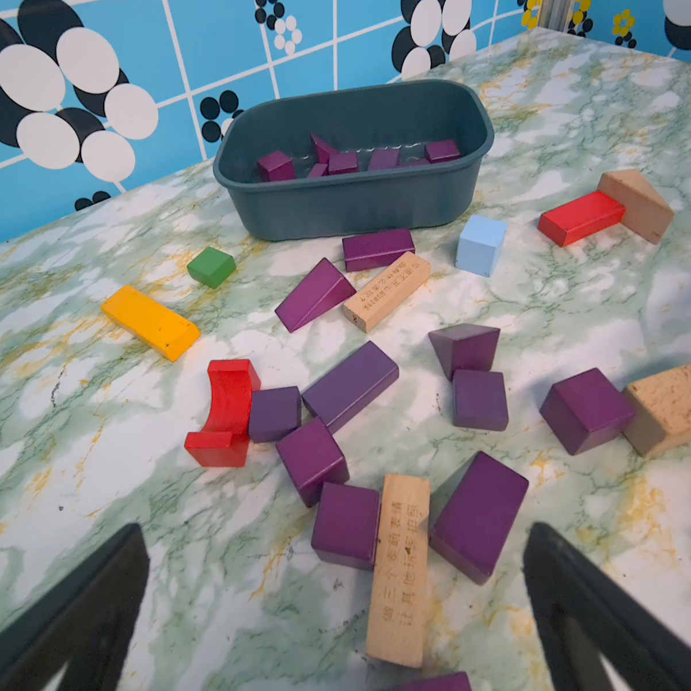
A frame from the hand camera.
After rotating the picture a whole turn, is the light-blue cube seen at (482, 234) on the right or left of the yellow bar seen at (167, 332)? Right
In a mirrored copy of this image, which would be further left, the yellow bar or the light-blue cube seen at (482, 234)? The light-blue cube
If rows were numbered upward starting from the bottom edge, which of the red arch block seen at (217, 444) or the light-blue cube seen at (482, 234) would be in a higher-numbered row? The light-blue cube
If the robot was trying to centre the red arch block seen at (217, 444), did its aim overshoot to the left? No
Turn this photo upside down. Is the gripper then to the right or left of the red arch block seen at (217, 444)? Left
